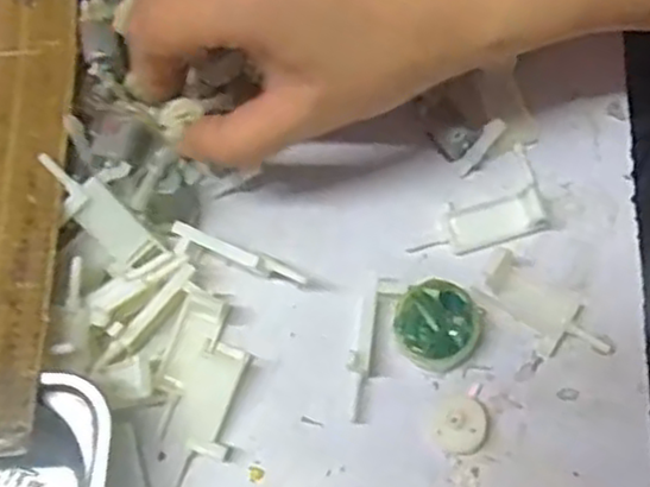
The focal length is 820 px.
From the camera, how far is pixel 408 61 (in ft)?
0.89

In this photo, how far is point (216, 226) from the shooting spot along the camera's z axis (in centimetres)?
35.2

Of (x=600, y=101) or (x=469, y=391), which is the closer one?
(x=469, y=391)

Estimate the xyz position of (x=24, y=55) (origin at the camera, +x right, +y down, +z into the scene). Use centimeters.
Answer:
(-12.9, -8.1, 35.5)

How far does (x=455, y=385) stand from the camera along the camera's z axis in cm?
32.7

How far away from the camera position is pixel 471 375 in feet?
1.07

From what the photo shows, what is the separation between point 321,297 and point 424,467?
0.08 metres

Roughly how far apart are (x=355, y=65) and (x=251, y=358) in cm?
13.0

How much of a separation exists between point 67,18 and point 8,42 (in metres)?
0.03

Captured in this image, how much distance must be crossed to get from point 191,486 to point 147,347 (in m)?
0.06

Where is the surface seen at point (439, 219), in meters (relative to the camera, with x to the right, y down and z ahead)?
(0.049, -0.010, 0.349)

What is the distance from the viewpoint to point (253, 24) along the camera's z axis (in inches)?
10.28

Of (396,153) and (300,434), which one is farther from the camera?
(396,153)

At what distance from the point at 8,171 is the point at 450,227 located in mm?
182

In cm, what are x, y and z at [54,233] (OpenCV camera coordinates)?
(-10.5, -0.4, 31.9)

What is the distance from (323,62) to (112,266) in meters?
0.13

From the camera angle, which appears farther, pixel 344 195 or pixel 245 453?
pixel 344 195

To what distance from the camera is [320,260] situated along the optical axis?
1.143 ft

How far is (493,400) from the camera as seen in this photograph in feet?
1.06

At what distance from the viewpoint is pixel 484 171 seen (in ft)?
1.16

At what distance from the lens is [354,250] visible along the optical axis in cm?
35.0
